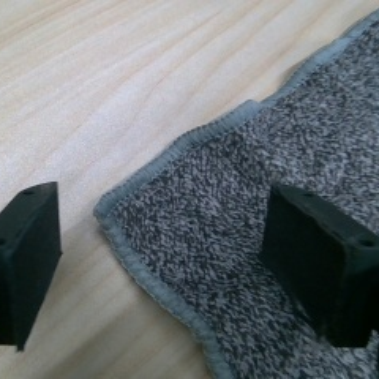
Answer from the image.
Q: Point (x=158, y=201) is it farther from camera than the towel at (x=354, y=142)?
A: No
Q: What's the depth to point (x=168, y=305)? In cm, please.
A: 10.7 cm
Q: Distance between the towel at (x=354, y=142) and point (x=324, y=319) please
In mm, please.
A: 84 mm
